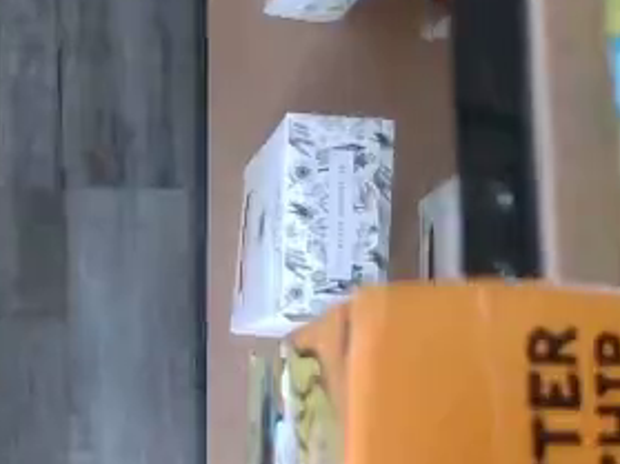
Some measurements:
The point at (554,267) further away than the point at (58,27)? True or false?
False
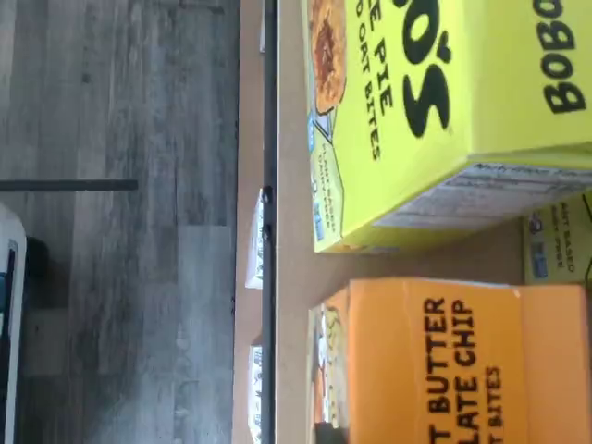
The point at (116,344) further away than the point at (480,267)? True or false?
True
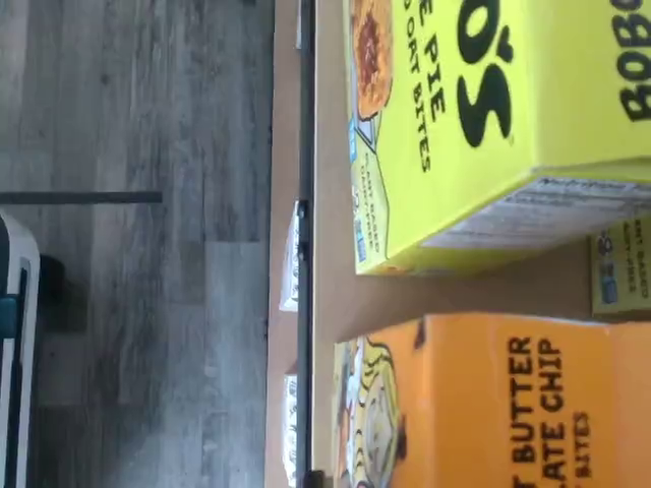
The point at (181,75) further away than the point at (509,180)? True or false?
True
